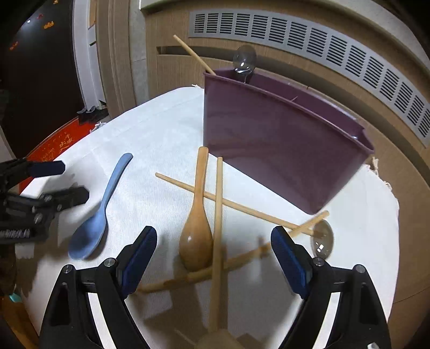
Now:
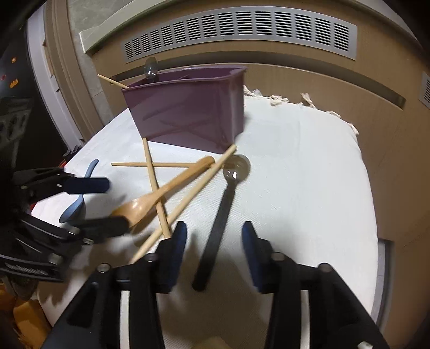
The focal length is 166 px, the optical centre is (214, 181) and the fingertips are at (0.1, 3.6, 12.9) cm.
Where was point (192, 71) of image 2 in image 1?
[307, 96]
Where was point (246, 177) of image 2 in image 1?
[329, 254]
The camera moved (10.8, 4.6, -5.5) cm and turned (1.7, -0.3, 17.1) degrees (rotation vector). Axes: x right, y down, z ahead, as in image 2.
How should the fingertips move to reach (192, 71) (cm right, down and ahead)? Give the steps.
Match in image 1: (307, 96)
Lens distortion: too large to triangulate
Estimated depth ≈ 21.5 cm
Right of the camera ≈ -3.4 cm
Down from the camera ≈ -17.2 cm
From the fingertips = (right, down, depth) - fingertips = (-3.4, -17.2, 21.5) - (0.1, 3.6, 12.9) = (-3.5, -20.8, 8.6) cm
Between the fingers? no
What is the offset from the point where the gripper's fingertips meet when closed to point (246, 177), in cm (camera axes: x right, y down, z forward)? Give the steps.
Match in image 1: (329, 254)
Lens distortion: too large to triangulate
Estimated depth ≈ 19.0 cm
Right of the camera = (x - centre x) * depth / focal length = (246 - 214) * 19.0 / 166 = 3.7 cm
Down from the camera = (y - centre y) * depth / focal length = (177 - 181) * 19.0 / 166 = -0.5 cm
From the fingertips = (right, down, depth) - fingertips = (3.7, -0.5, 19.0) - (0.1, 3.6, 12.9) = (3.6, -4.1, 6.1) cm
Between the fingers? no
